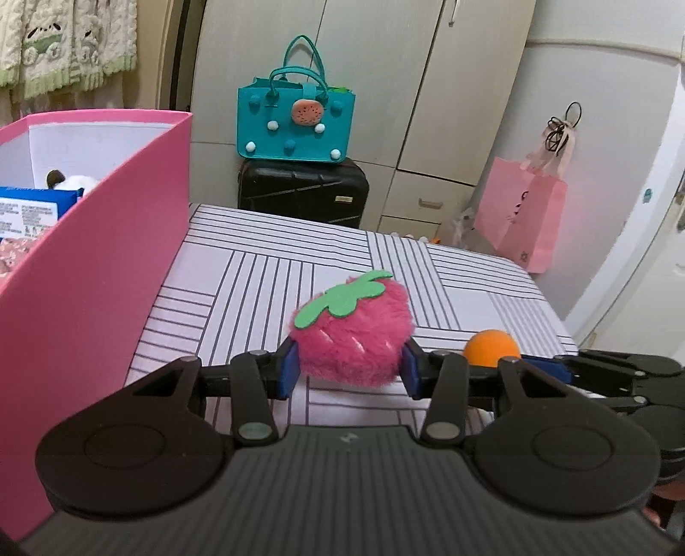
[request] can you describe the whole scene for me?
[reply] a black gripper is in front of a white table with a black line pattern, with a fluffy pink strawberry-like plush between its fingers and an orange ball off to the right. a big pink box stands on the left with a few things inside. behind the table there's a teal bag on top of a black case, pale cabinets, and a pink bag hanging on the wall.
[request] How far away from the viewer does the striped tabletop at (471,282) sit? No need to be exact.
[reply] 13 in
[request] Distance of the tall pink box at (107,256) from the lens? No need to be exact.
[reply] 5 in
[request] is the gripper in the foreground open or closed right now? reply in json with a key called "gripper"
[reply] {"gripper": "open"}
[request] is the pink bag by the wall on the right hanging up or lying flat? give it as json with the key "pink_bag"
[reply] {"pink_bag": "hanging"}
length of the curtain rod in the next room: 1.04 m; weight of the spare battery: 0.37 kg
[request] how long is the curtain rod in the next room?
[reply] the curtain rod in the next room is 1.04 m long.
